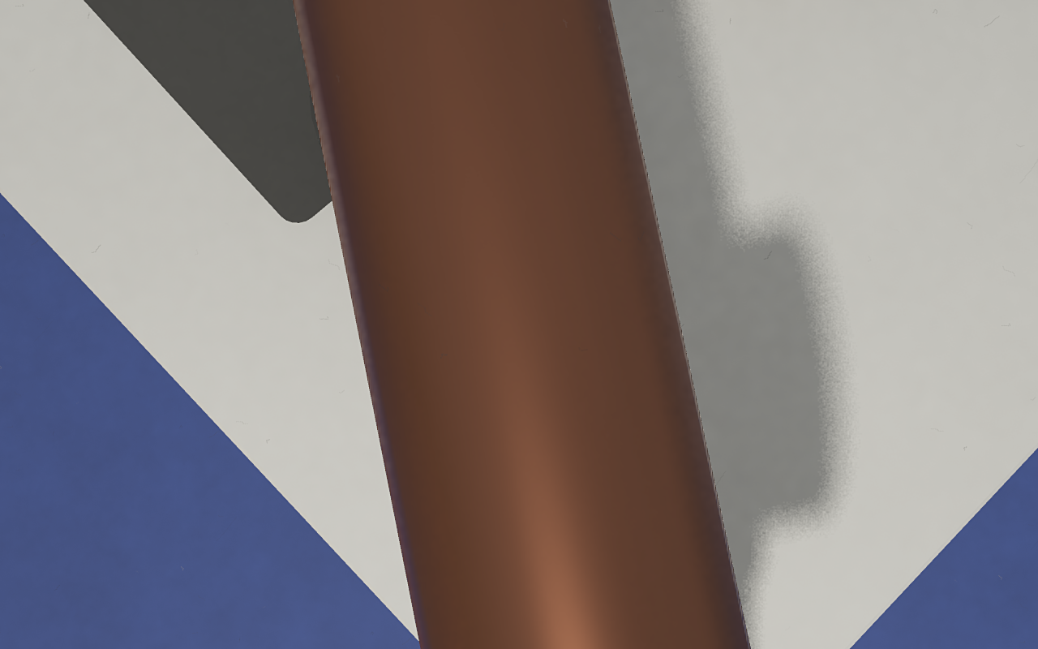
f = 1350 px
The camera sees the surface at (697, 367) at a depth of 0.696 metres.
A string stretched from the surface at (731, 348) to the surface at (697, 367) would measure 0.021 metres.
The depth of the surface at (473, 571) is 0.296 metres.
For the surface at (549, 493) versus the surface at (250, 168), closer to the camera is the surface at (549, 493).
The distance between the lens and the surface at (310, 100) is 0.699 metres.
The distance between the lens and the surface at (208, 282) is 0.708 metres.
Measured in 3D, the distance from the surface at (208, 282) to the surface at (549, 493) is 0.453 metres.
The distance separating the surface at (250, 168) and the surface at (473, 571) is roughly 0.468 metres.
